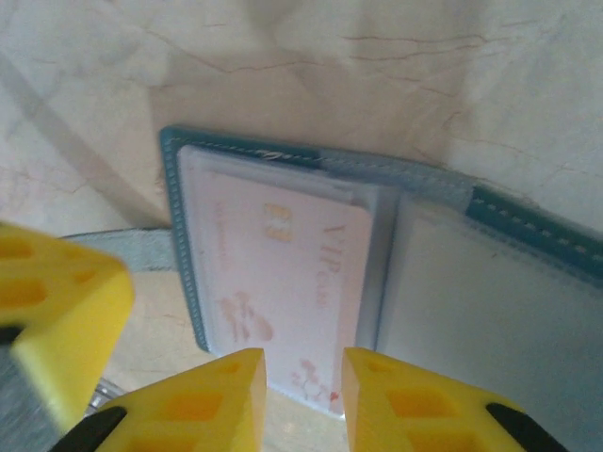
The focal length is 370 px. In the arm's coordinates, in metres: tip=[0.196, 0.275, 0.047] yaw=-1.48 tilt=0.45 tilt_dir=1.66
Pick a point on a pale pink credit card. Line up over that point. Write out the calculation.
Pale pink credit card: pixel (282, 273)
Going straight down, the gripper lands at: (337, 309)
Error right in the picture ≈ -0.018 m
Error up in the picture ≈ 0.009 m
Picture right, in the arm's axes = (cos(yaw), sin(yaw)) = (cos(-1.48), sin(-1.48)) = (0.091, -0.996)
Picture up, in the arm's axes = (-sin(yaw), cos(yaw)) = (0.996, 0.091)
Move = error right · picture right + error up · picture up = -0.018 · (0.091, -0.996) + 0.009 · (0.996, 0.091) = (0.007, 0.019) m
Goal = tip + move = (0.196, 0.275) + (0.007, 0.019) = (0.203, 0.294) m
Distance to move = √(0.007² + 0.019²) = 0.02025 m
Lined up before the move (within 0.02 m)? 0.02025 ≥ 0.02, so no
